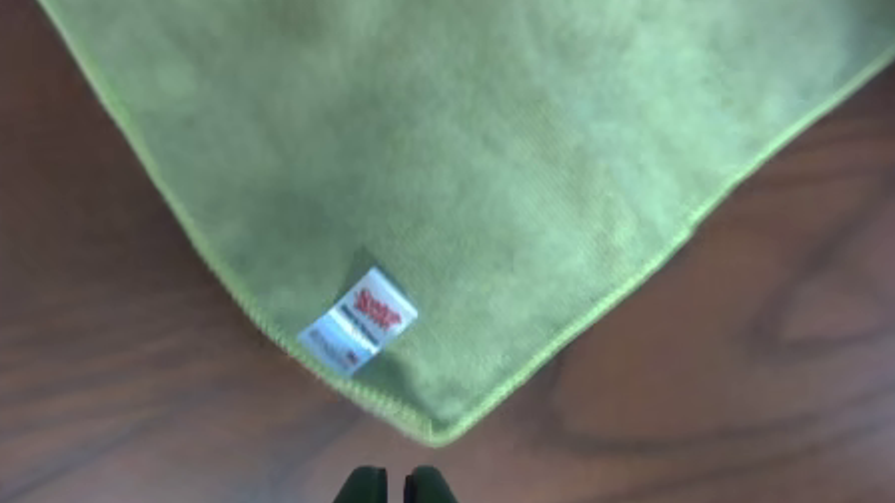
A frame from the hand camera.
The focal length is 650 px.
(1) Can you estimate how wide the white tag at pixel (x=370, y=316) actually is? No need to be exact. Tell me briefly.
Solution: That'd be about 2 cm.
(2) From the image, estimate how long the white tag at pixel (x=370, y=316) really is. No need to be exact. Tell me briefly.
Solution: 3 cm.
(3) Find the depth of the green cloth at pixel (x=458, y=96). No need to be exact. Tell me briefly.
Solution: 23 cm, roughly.
